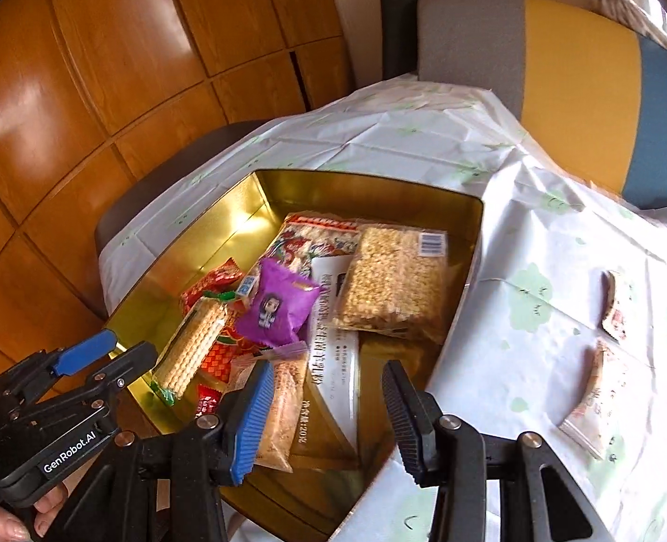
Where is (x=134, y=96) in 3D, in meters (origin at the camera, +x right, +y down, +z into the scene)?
(-0.585, -0.537, 0.596)

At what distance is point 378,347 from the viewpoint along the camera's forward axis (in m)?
0.201

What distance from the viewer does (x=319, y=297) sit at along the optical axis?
8.78 inches

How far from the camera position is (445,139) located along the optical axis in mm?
403

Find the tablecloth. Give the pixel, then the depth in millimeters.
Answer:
(546,224), 246 millimeters

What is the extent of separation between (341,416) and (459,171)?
0.320 metres

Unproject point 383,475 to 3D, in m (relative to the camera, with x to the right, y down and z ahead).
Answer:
(0.032, 0.124, 0.143)

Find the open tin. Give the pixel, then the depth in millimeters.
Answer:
[259,196], 360 millimeters

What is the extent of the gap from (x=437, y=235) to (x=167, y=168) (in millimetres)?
740

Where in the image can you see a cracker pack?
[193,342]

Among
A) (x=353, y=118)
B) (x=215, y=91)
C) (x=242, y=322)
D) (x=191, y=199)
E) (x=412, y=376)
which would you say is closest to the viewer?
(x=412, y=376)

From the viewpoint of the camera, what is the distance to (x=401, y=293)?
7.55 inches

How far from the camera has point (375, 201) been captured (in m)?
0.287

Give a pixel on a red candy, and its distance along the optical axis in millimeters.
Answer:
[212,281], 269 millimeters

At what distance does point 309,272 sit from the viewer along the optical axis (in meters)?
0.250

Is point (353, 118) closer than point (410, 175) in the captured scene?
No

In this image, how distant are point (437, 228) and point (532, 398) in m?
0.173

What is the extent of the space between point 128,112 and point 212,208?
689mm

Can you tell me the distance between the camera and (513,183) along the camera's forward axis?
0.296 metres

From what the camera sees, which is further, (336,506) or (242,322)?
(242,322)

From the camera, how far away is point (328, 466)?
0.145m

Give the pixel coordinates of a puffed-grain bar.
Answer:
(396, 281)

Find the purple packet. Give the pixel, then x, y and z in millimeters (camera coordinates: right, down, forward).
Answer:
(278, 309), at (-38, 26, 197)
